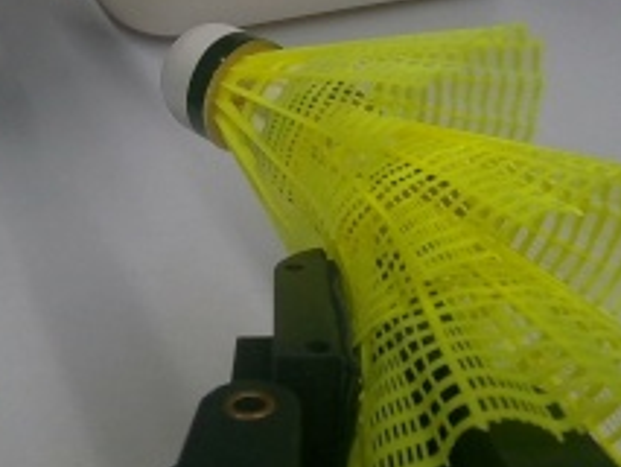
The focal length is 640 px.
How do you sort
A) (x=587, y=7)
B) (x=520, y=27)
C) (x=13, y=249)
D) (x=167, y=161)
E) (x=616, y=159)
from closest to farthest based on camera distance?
(x=13, y=249) → (x=167, y=161) → (x=616, y=159) → (x=520, y=27) → (x=587, y=7)

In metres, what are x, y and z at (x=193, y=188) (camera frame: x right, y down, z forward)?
(-0.044, -0.017, 0.237)

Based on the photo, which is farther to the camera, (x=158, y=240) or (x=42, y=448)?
(x=158, y=240)

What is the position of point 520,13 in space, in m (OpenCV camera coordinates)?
(0.120, -0.126, 0.373)

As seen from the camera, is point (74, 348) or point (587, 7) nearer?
point (74, 348)

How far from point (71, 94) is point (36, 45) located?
0.04 m

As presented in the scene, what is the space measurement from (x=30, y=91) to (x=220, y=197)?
0.10 m

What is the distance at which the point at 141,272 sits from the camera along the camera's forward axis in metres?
0.21

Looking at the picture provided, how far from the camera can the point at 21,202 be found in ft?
0.72

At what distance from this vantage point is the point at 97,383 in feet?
0.59

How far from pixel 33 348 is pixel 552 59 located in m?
0.29

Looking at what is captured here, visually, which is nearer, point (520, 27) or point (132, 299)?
point (132, 299)

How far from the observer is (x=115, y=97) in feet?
0.87

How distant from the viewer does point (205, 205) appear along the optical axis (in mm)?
232

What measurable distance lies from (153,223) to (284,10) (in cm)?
14.2

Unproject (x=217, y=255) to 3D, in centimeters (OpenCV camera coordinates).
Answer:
(-3.2, 0.8, 21.8)

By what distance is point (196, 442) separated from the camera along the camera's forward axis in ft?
0.21

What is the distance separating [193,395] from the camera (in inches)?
7.15

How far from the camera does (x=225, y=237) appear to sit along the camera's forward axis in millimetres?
223

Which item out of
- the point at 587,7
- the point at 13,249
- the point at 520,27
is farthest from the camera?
the point at 587,7

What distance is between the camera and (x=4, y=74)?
0.867 feet

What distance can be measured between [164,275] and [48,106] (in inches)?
3.89

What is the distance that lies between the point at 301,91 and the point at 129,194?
127 mm
